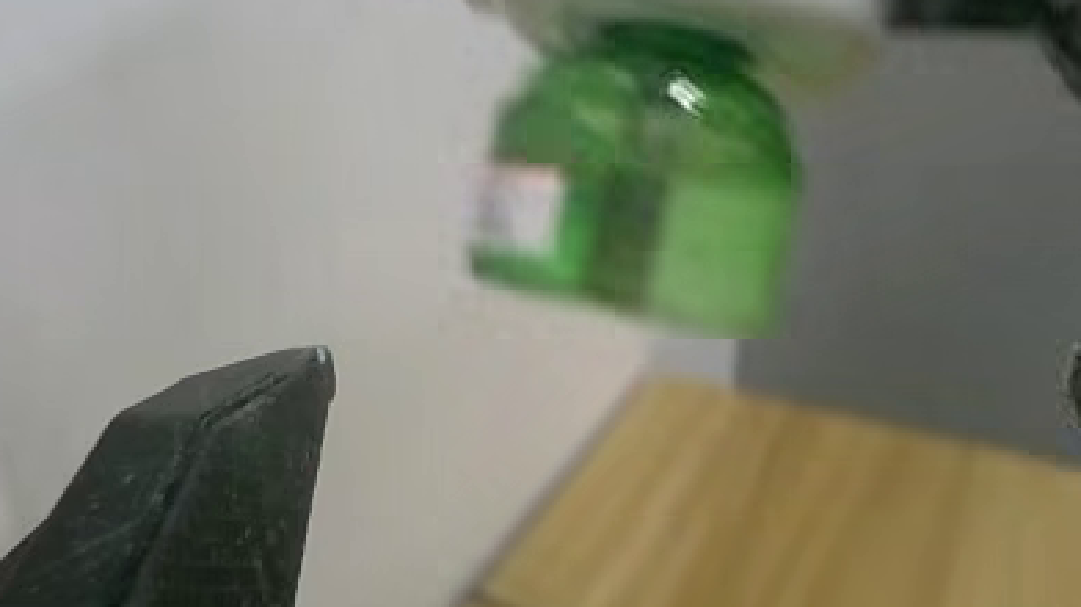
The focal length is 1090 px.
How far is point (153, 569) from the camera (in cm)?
6.6
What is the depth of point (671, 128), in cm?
11.6
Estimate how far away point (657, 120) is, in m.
0.116
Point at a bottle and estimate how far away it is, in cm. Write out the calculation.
Location: (649, 180)
Edge pixels: (614, 306), (678, 29)
Size in pixels = √((678 - 614)² + (306 - 29)²) = 284 px
Real size ≈ 3.1 cm
Depth = focal length · real size / size in pixels = 1090 · 3.1 / 284 = 11.9 cm
